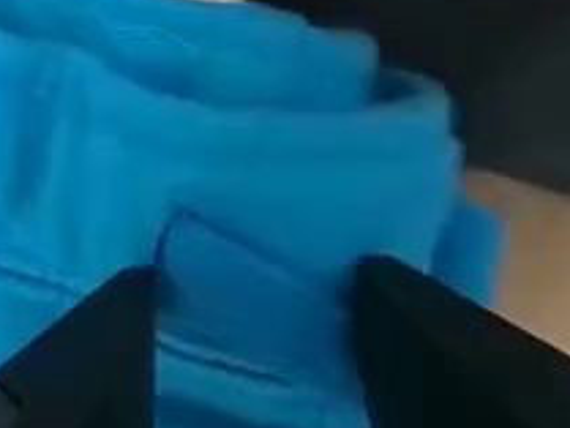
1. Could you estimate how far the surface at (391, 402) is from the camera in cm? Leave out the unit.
10
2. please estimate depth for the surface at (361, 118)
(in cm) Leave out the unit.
10
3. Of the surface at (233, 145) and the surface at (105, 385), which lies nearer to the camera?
surface at (105, 385)
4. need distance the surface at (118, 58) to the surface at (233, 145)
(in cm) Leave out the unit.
2
